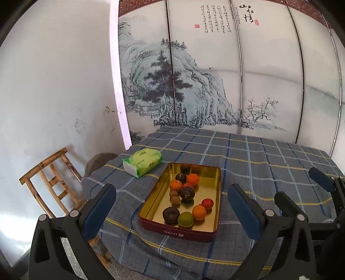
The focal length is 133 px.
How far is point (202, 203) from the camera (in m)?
0.314
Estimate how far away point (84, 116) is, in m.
0.863
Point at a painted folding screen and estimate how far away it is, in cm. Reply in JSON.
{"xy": [215, 75], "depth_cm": 78.3}
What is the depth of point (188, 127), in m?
0.946
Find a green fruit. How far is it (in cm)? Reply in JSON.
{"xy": [185, 219], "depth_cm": 26.2}
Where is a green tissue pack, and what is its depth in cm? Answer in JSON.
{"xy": [142, 162], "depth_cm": 46.1}
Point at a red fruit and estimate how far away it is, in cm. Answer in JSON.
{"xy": [207, 203], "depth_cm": 30.6}
